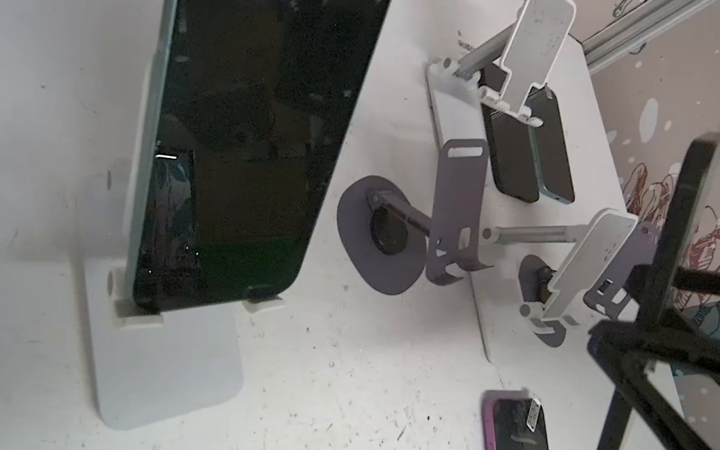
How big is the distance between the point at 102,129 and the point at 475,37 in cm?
42.5

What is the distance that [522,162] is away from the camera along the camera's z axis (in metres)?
0.508

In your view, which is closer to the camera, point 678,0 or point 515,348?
point 515,348

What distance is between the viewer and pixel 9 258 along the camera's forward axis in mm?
202

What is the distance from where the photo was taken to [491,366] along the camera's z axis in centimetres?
38.2

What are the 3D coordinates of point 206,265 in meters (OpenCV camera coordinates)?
(-0.058, 0.014, 0.178)

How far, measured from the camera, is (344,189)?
339 mm

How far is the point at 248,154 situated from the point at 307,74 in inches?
1.28

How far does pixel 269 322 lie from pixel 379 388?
0.087 meters

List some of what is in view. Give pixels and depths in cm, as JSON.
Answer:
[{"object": "white phone stand", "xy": [163, 367], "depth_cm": 21.9}, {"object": "empty purple phone stand", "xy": [456, 216], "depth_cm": 29.3}]

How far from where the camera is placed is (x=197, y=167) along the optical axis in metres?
0.154

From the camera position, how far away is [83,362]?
0.674 feet

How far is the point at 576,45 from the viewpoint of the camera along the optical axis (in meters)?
0.755

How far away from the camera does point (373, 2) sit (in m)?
0.160

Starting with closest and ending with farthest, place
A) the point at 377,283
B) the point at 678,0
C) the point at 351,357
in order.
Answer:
the point at 351,357
the point at 377,283
the point at 678,0

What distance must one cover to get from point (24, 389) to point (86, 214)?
75mm

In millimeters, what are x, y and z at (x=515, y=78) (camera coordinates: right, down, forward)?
(131, -115, 397)

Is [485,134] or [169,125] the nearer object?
[169,125]
